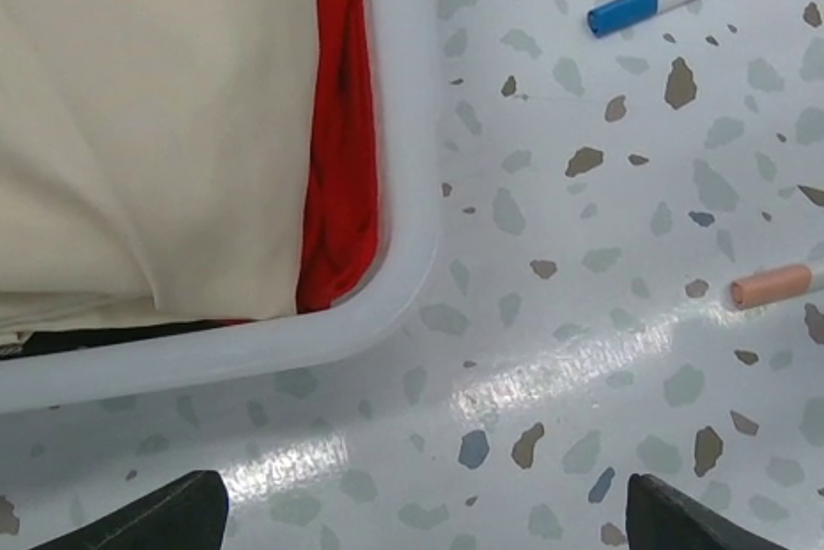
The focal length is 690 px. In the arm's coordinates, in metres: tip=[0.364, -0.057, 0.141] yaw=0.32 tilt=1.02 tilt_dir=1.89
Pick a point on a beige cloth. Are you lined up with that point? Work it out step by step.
Beige cloth: at (96, 117)
Spot straight below the gripper: (438, 493)
Gap right in the image ~ -0.075 m
Gap up in the image ~ 0.083 m
Image right, in the arm's axes = (cos(yaw), sin(yaw)) = (cos(0.32), sin(0.32)) = (0.949, 0.315)
Image up, in the arm's axes = (-sin(yaw), cos(yaw)) = (-0.315, 0.949)
Move = gap right * image right + gap up * image up = -0.075 * (0.949, 0.315) + 0.083 * (-0.315, 0.949) = (-0.097, 0.055) m
New position = tip + move = (0.364, -0.057) + (-0.097, 0.055) = (0.267, -0.002) m
Length of the move = sqrt((-0.097)**2 + 0.055**2) = 0.112 m
Lined up (within 0.02 m)? 0.112 >= 0.02, so no
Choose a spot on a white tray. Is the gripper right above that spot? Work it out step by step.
White tray: at (396, 208)
Spot straight below the gripper: (438, 493)
Gap right in the image ~ -0.010 m
Gap up in the image ~ 0.076 m
Image right, in the arm's axes = (cos(yaw), sin(yaw)) = (cos(0.32), sin(0.32)) = (0.949, 0.315)
Image up, in the arm's axes = (-sin(yaw), cos(yaw)) = (-0.315, 0.949)
Move = gap right * image right + gap up * image up = -0.010 * (0.949, 0.315) + 0.076 * (-0.315, 0.949) = (-0.033, 0.069) m
New position = tip + move = (0.364, -0.057) + (-0.033, 0.069) = (0.331, 0.012) m
Length of the move = sqrt((-0.033)**2 + 0.069**2) = 0.076 m
Lined up (within 0.02 m)? 0.076 >= 0.02, so no
